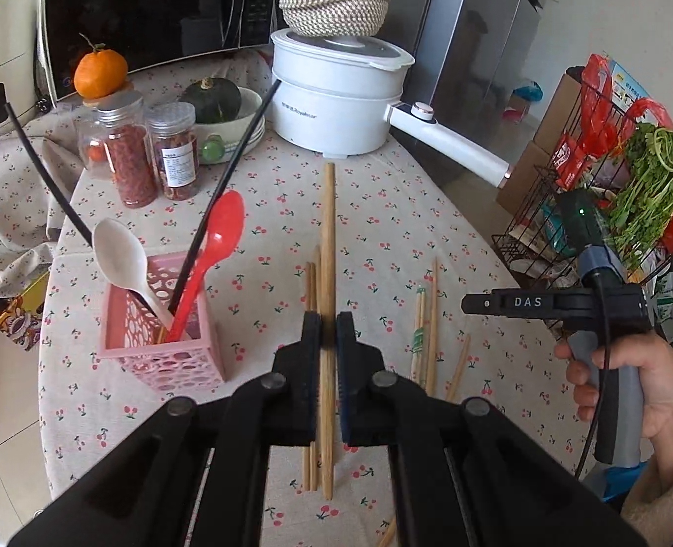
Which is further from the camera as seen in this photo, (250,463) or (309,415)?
(309,415)

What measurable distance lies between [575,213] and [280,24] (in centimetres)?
65.5

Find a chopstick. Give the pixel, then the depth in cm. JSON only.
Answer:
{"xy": [327, 251], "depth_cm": 13.8}

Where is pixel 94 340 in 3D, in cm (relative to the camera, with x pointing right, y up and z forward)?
(-24.1, -7.5, 22.8)

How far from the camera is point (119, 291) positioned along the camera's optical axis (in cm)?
18.3

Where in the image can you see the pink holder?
[164,329]

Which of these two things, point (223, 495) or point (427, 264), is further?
point (427, 264)

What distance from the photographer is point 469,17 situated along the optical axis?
395 mm

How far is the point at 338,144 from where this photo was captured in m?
0.446

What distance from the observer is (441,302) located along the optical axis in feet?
1.117

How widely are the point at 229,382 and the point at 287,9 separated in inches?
19.98

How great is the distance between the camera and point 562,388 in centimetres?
28.1

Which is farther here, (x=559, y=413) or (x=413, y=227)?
(x=413, y=227)

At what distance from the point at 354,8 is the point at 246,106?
22.8cm

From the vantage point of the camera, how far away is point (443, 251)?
0.392 metres

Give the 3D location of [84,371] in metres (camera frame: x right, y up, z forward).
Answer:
(-0.242, -0.103, 0.207)

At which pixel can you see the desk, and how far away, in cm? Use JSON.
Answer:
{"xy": [390, 211], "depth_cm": 42.2}

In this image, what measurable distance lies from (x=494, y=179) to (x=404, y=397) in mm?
408

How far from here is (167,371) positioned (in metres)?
0.188

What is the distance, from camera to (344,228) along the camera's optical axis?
385mm
